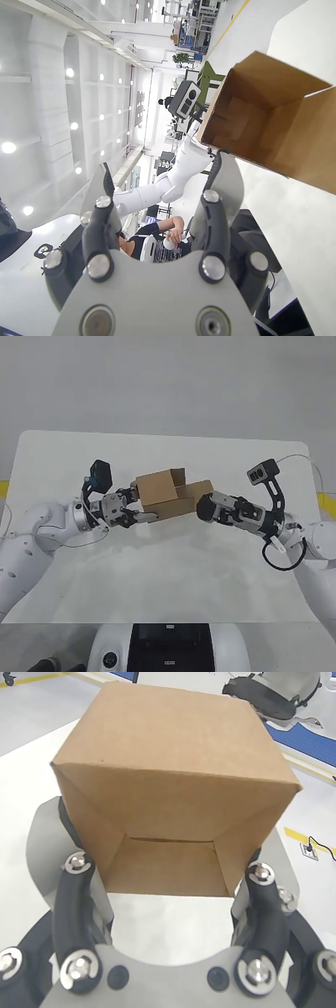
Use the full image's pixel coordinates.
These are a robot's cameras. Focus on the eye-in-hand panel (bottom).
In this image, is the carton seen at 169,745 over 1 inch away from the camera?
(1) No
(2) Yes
2

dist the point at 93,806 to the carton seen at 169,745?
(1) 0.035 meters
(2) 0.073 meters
1

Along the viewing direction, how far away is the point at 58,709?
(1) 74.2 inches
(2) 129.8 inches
1

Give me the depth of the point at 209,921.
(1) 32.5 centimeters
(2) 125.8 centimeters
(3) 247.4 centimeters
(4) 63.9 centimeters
1

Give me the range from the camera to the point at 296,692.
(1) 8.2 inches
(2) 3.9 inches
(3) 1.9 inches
1

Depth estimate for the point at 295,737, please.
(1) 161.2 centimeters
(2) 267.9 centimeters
2

